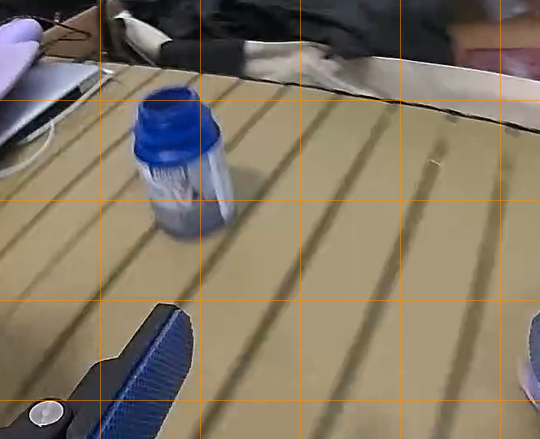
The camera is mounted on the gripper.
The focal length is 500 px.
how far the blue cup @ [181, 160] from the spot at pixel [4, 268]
18.2 centimetres
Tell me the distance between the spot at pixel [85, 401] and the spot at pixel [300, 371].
20.2 centimetres
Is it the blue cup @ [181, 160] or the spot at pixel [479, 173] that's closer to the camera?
the blue cup @ [181, 160]
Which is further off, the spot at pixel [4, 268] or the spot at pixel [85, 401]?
the spot at pixel [4, 268]
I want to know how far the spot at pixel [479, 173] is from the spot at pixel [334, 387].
21.7 centimetres
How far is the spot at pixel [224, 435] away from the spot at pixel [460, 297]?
16.4 centimetres
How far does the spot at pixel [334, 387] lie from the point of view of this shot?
26.3 centimetres
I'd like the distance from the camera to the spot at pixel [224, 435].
25.0 centimetres
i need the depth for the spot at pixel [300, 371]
27.3 centimetres
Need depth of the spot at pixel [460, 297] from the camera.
29.3 centimetres
